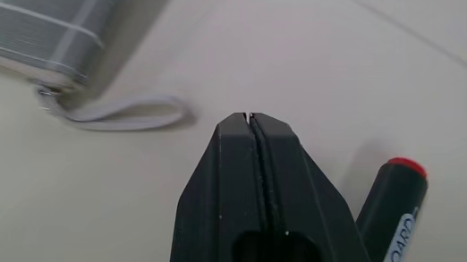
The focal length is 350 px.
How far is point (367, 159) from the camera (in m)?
0.160
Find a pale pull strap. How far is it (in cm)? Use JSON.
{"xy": [122, 113], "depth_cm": 16.1}
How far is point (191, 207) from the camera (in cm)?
6.2
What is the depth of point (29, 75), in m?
0.159
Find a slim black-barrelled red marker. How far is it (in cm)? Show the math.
Pixel: (394, 223)
Edges: (360, 212), (412, 233)
Apparent span = sqrt((412 - 360)**2 + (233 - 212)**2) = 56 px
Actual span ~ 2.1 cm
Depth = focal length * actual span / apparent span = 350 * 2.1 / 56 = 13.1 cm
